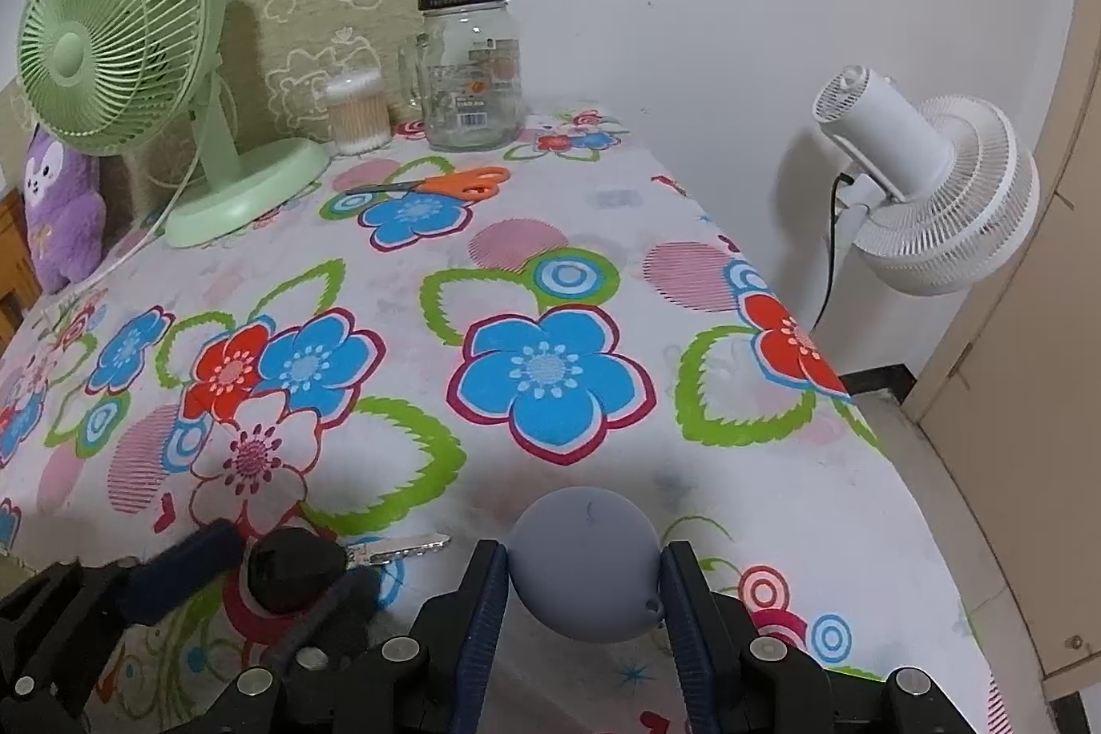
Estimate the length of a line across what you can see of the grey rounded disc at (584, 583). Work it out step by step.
True size: about 3.9 cm
Endpoints: (581, 487), (586, 641)
Size in the image = sqrt((586 - 581)^2 + (641 - 487)^2) = 154 px
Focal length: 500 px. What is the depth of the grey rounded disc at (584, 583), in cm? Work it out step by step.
Distance = focal length * true size / size in the image = 500 * 3.9 / 154 = 12.7 cm
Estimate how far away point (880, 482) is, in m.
0.168
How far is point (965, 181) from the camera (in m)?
0.355
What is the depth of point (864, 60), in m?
0.439
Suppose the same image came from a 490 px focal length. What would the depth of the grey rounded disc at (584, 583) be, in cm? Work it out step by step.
Distance = focal length * true size / size in the image = 490 * 3.9 / 154 = 12.4 cm
